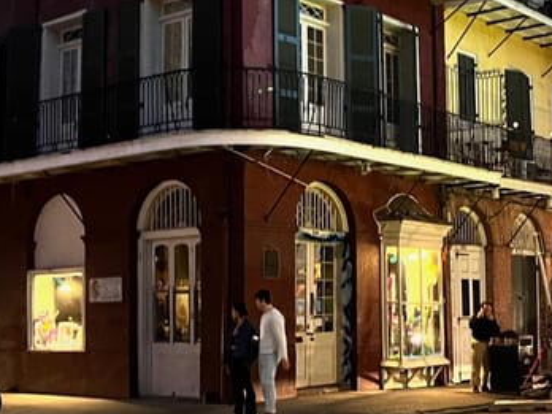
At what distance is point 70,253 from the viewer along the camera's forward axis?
18.3m

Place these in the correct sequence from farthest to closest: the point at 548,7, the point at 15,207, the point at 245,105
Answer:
the point at 548,7
the point at 15,207
the point at 245,105

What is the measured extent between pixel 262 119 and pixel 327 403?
4502 millimetres

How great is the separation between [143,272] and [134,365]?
1548 mm

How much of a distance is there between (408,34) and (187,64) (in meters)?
4.68

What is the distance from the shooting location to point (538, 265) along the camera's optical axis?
22564 mm

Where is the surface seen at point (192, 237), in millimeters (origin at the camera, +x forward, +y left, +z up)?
(16595, 1336, -482)

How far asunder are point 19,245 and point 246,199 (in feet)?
17.8

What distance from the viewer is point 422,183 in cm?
1917

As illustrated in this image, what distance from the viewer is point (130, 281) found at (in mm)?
17124

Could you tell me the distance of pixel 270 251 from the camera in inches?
631

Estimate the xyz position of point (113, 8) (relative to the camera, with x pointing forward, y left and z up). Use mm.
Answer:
(17915, 2836, 3481)

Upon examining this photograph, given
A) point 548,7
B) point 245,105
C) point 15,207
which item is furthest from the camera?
point 548,7

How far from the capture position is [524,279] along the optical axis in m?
22.4

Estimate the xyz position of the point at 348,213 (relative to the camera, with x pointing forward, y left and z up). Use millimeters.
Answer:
(17717, -1269, -107)

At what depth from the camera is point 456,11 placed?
20.2 m

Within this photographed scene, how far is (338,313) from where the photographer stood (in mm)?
17781

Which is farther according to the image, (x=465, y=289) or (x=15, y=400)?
(x=465, y=289)

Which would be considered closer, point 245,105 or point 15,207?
point 245,105

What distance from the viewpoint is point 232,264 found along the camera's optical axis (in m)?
15.6

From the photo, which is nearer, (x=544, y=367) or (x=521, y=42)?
(x=544, y=367)

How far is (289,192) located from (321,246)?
1.59 m

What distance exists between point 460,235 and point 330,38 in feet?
17.0
